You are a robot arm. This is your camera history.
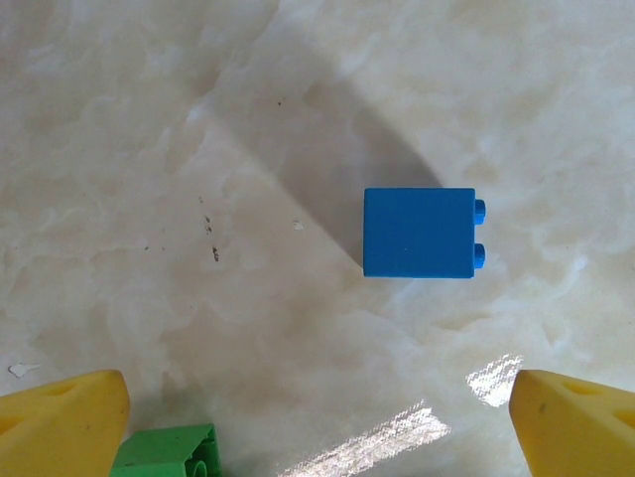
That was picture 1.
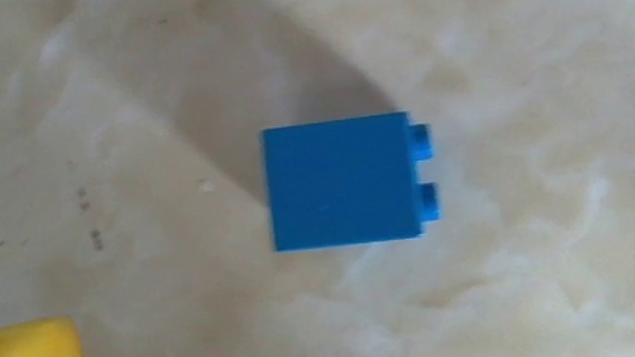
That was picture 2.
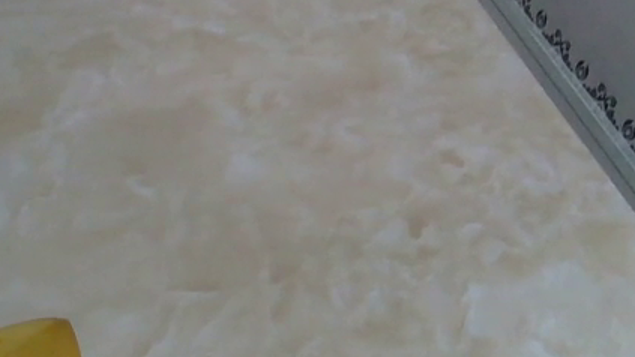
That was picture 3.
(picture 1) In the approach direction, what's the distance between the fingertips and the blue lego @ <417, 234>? It's 55 millimetres.
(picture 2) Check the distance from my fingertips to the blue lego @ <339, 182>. I'd put it at 60 millimetres.
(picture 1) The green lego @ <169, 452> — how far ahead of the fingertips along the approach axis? The green lego @ <169, 452> is 36 millimetres ahead.
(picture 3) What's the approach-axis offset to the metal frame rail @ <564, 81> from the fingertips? 326 millimetres along the approach axis.
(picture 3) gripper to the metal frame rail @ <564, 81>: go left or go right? The metal frame rail @ <564, 81>? right.
